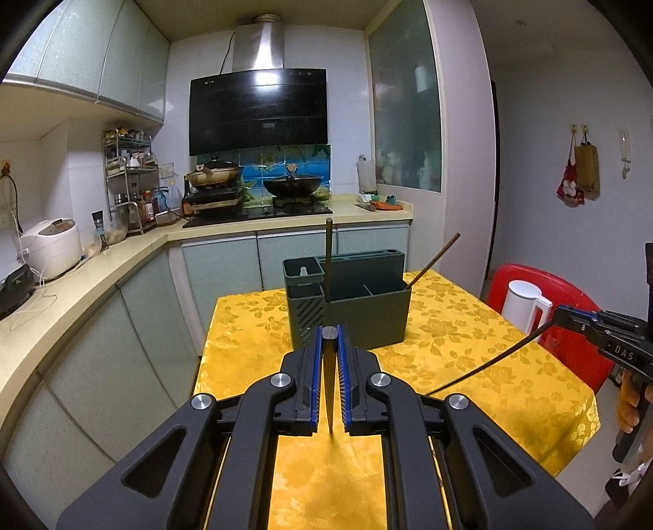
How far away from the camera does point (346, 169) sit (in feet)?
5.229

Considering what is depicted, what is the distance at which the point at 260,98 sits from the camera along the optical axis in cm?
119.6

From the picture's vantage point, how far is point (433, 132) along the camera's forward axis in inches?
35.22

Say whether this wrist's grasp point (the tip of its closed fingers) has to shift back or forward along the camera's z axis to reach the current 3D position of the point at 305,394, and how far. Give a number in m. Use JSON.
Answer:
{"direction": "back", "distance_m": 0.062}

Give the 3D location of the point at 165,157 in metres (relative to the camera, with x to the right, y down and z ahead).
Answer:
(-1.060, -0.750, 1.287)

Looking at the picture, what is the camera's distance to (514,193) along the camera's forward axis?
1759mm

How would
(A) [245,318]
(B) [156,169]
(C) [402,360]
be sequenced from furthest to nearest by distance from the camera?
(B) [156,169]
(A) [245,318]
(C) [402,360]

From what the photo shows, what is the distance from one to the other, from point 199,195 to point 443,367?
1229 mm

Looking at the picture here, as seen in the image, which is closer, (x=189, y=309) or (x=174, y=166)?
(x=189, y=309)

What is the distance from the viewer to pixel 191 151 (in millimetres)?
1222

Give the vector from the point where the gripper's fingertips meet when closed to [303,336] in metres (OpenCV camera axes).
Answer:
(-0.037, 0.073, 0.270)

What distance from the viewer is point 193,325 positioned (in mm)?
1182

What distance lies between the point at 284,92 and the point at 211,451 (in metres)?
1.620

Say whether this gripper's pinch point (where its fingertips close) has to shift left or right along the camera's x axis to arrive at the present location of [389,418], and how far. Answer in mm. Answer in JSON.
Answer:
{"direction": "right", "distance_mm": 18}

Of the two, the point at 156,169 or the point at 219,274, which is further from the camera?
the point at 156,169

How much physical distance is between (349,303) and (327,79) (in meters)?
1.630

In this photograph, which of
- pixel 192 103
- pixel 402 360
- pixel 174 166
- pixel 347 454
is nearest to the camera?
pixel 347 454

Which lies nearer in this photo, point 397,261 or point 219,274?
point 397,261

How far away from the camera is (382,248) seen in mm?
1233

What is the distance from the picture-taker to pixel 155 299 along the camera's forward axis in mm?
853

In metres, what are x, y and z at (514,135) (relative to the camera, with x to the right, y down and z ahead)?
(1.706, -1.226, 1.557)

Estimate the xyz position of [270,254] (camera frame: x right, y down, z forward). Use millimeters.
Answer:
(-252, -74, 1129)

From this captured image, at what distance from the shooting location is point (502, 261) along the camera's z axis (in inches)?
81.62

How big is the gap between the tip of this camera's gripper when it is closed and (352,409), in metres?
0.068

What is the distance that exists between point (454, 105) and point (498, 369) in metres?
0.970

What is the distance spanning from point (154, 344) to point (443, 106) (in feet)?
4.860

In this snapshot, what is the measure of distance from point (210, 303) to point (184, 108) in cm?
127.7
